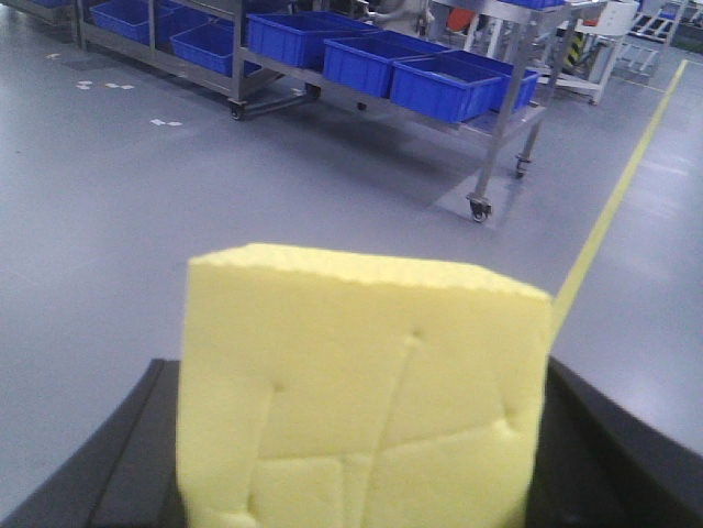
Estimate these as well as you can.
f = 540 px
Locate a yellow foam block with one point. -> (363,374)
Depth to the spot at pixel (160,278), please. In cm, please. Tell me briefly. -> Roughly 172 centimetres from the viewpoint.
